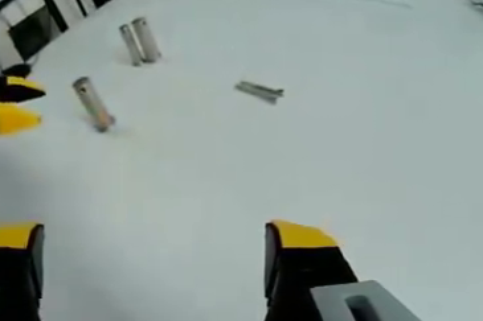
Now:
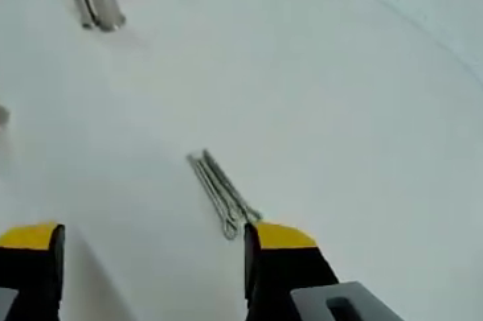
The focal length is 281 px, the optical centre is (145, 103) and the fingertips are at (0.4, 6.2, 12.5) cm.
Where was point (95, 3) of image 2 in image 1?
[142, 46]
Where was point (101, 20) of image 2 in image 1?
[148, 56]
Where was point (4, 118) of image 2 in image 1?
[113, 122]
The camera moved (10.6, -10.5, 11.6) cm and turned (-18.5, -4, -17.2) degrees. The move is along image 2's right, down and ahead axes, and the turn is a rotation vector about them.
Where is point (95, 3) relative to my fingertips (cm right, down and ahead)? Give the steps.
Match in image 1: (142, 46)
Lens distortion: small
Without the rotation = (142, 46) rotated by (18.5, 4, 17.2) degrees = (197, -53)
Shift in x = 197 − 95 = 102 px
Pixels from centre = 197 − 145 = 52 px
Depth = (focal length × move right − pixels from centre × move ahead) / shift = (281 × 10.6 − 52 × 11.6) / 102 = (2978.6 − 603.2) / 102 = 2375.4 / 102 = 23.3 cm
Right of the camera ≈ -4.3 cm
Down from the camera ≈ -8.8 cm
From the fingertips = (right, down, depth) − fingertips = (-4.3, -8.8, 23.3) − (0.4, 6.2, 12.5) = (-4.7, -15.0, 10.8) cm
Would closing now pinch that exact spot? no
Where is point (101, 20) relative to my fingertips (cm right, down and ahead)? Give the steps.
Match in image 1: (148, 56)
Lens distortion: small
Without the rotation = (148, 56) rotated by (18.5, 4, 17.2) degrees = (199, -39)
Shift in x = 199 − 101 = 98 px
Pixels from centre = 199 − 145 = 54 px
Depth = (focal length × move right − pixels from centre × move ahead) / shift = (281 × 10.6 − 54 × 11.6) / 98 = (2978.6 − 626.4) / 98 = 2352.2 / 98 = 24.0 cm
Right of the camera ≈ -3.9 cm
Down from the camera ≈ -7.4 cm
From the fingertips = (right, down, depth) − fingertips = (-3.9, -7.4, 24.0) − (0.4, 6.2, 12.5) = (-4.3, -13.6, 11.5) cm
Would closing now pinch that exact spot? no
